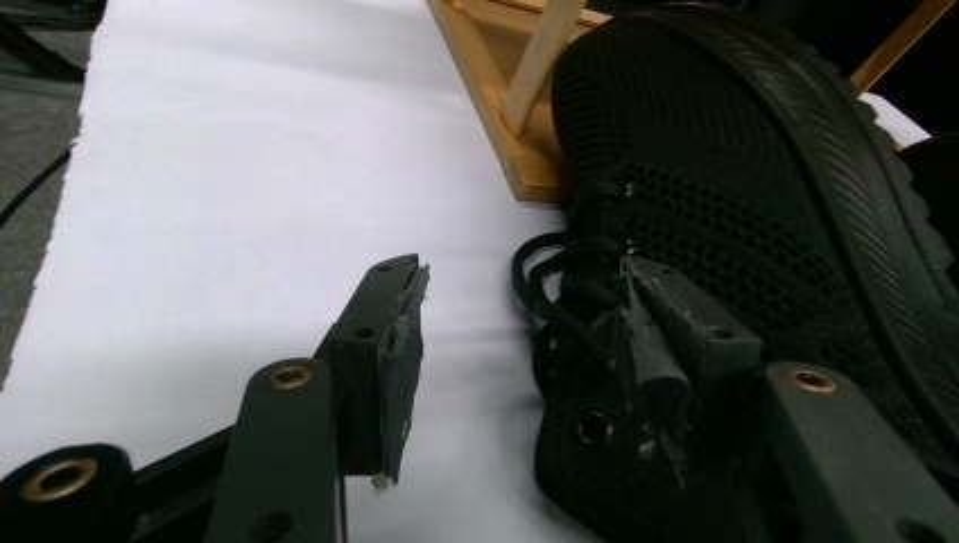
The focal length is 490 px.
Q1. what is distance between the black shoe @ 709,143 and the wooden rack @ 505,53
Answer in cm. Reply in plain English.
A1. Between the black shoe @ 709,143 and the wooden rack @ 505,53, the distance is 18.8 centimeters.

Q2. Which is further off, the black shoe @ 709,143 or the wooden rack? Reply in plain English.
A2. Measured from the camera, the farther of the black shoe @ 709,143 and the wooden rack is the wooden rack.

